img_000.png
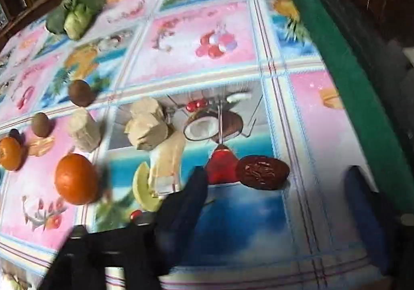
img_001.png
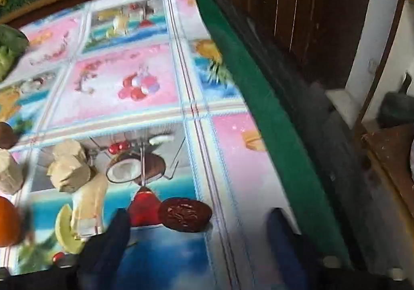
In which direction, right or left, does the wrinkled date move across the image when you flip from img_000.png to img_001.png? Left.
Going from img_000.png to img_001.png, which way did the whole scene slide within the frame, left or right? Left.
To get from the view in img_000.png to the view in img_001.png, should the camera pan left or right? Right.
